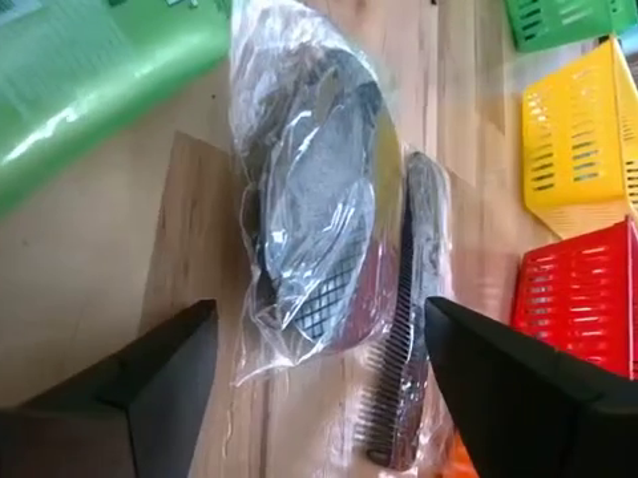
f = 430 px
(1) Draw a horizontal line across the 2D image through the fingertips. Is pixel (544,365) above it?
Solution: no
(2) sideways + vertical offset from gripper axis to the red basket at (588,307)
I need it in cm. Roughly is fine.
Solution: right 15 cm and down 6 cm
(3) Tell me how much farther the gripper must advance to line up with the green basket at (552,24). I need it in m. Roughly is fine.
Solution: 0.22 m
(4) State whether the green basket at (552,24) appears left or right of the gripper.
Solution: right
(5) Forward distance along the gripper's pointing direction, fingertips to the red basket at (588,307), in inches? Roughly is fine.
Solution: 4 in
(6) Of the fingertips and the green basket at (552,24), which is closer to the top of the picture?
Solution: the green basket at (552,24)
